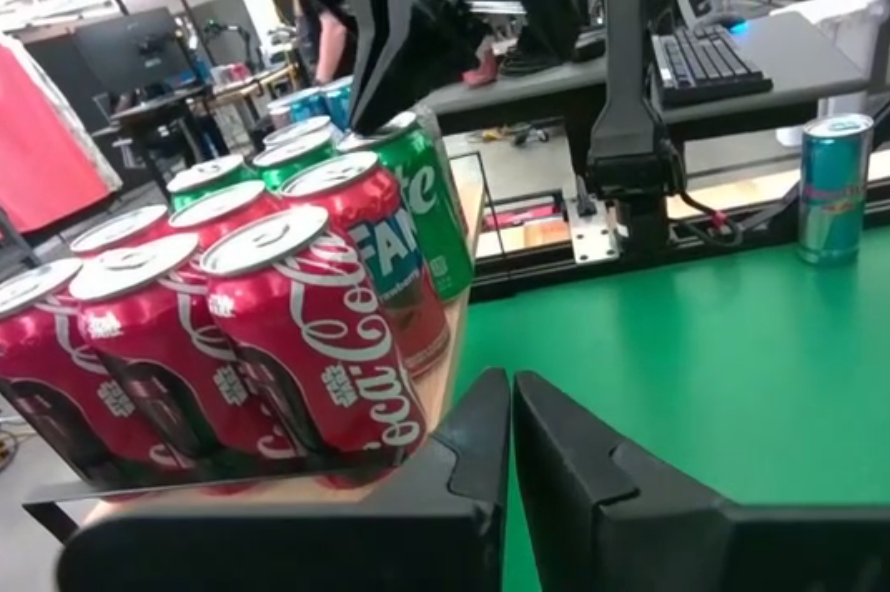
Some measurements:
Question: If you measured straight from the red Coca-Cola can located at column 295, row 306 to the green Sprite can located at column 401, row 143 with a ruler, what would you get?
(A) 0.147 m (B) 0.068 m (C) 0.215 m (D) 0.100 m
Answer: (A)

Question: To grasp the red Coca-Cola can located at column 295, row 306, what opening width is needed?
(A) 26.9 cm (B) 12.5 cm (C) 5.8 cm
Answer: (C)

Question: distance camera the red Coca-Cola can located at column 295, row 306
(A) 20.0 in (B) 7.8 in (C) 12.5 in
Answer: (B)

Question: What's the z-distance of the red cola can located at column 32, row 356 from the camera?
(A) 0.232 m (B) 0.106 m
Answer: (A)

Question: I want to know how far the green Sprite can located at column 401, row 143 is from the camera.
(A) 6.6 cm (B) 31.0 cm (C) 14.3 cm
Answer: (B)

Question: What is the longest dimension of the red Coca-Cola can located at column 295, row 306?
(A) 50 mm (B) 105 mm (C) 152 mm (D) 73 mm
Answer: (B)

